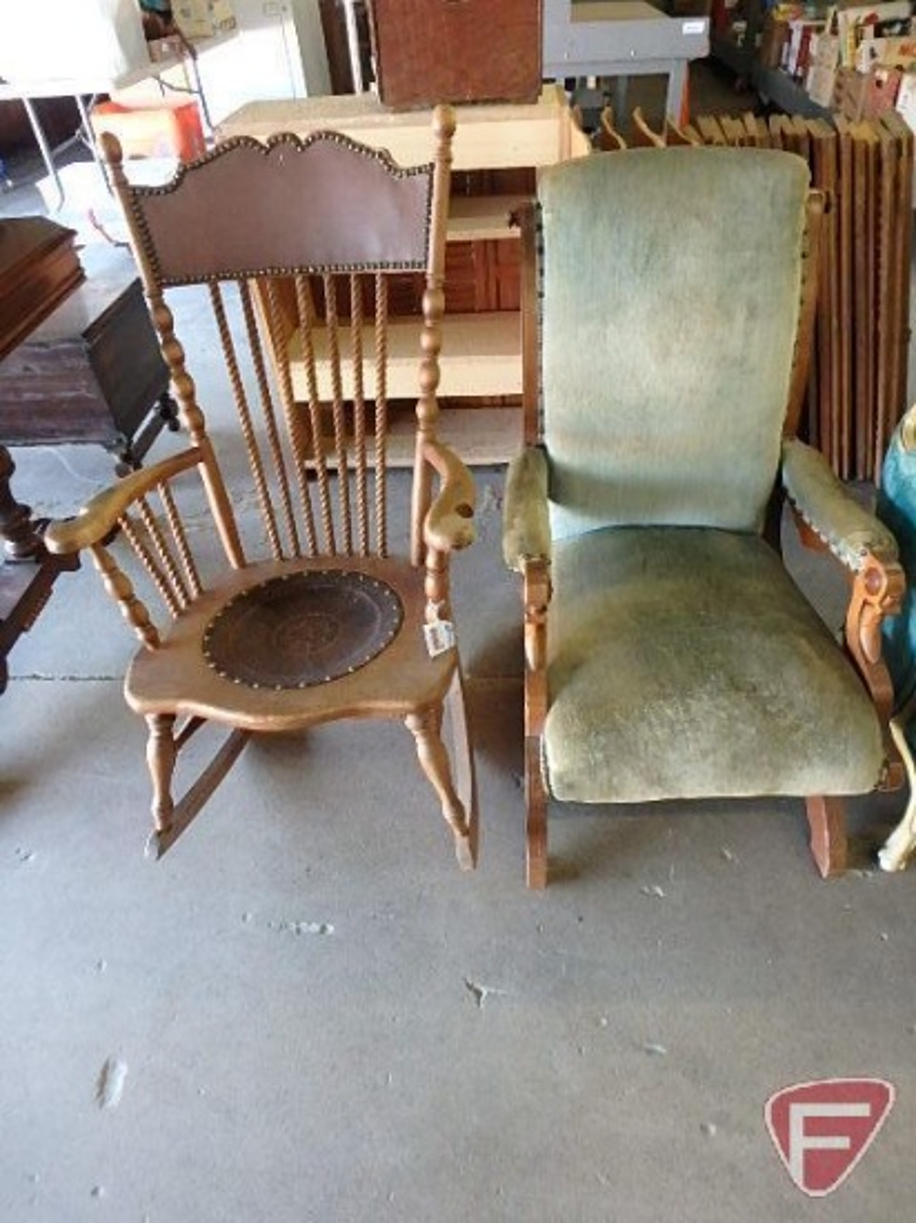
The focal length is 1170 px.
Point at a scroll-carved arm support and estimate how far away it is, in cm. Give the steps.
Position in the image: (863, 570)
Edge pixels: (814, 450), (899, 779)
Size in the image = sqrt((899 - 814)^2 + (779 - 450)^2) = 340 px
True size: about 47.0 cm
Depth = focal length * true size / size in the image = 1170 * 47.0 / 340 = 161.7 cm
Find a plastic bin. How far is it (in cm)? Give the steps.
Position in the image: (154, 127)
Edge pixels: (92, 118), (203, 136)
Size in the image = sqrt((203 - 92)^2 + (136 - 118)^2) = 112 px
True size: about 36.8 cm
Depth = focal length * true size / size in the image = 1170 * 36.8 / 112 = 384.4 cm
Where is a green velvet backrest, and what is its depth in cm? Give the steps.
Position in the image: (668, 332)
Edge pixels: (650, 523), (685, 150)
Size in the image = sqrt((685 - 650)^2 + (523 - 150)^2) = 375 px
True size: about 55.4 cm
Depth = focal length * true size / size in the image = 1170 * 55.4 / 375 = 172.8 cm
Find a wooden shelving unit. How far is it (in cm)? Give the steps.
Position in the image: (472, 245)
Edge pixels: (419, 112), (503, 459)
Size in the image = sqrt((503 - 419)^2 + (459 - 112)^2) = 357 px
True size: about 77.7 cm
Depth = focal length * true size / size in the image = 1170 * 77.7 / 357 = 254.6 cm
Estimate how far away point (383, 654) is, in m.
1.690
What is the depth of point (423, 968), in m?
1.763
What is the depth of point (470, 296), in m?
2.762
